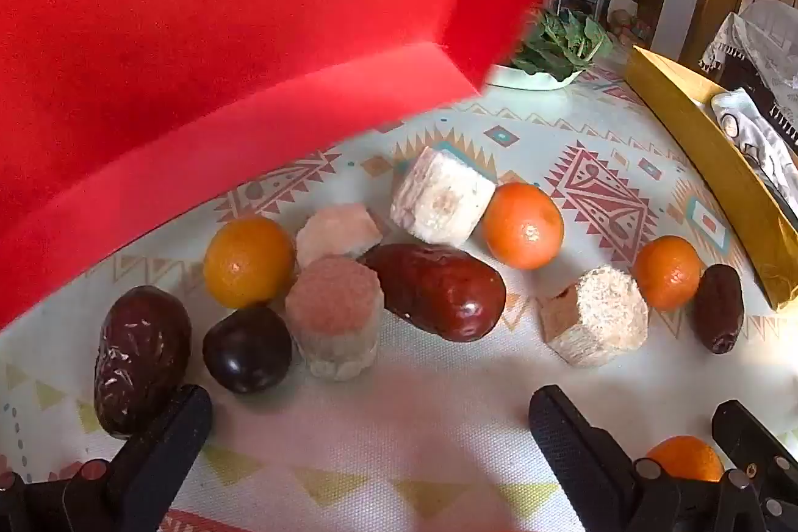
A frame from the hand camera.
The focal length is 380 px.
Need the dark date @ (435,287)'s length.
About 1.8in.
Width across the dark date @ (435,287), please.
About 1.1in across.
